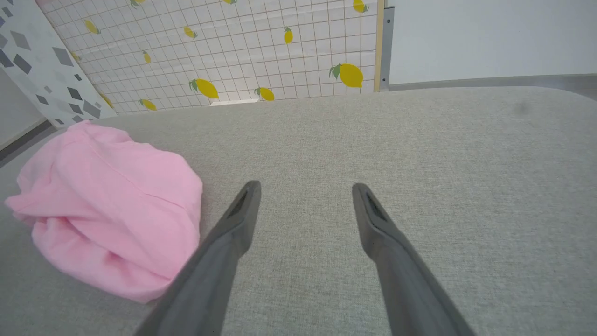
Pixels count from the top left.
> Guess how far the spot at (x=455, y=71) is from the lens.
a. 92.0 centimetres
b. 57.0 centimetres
a.
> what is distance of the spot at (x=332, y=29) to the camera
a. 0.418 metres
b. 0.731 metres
b.
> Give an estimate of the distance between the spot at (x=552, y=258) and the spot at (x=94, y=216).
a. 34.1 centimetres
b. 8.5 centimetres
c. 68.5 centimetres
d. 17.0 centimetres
a.
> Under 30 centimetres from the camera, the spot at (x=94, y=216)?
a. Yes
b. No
a.
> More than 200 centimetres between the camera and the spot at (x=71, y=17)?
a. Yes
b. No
b.
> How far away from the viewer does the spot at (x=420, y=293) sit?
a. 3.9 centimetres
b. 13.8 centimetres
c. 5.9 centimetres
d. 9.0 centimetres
c.
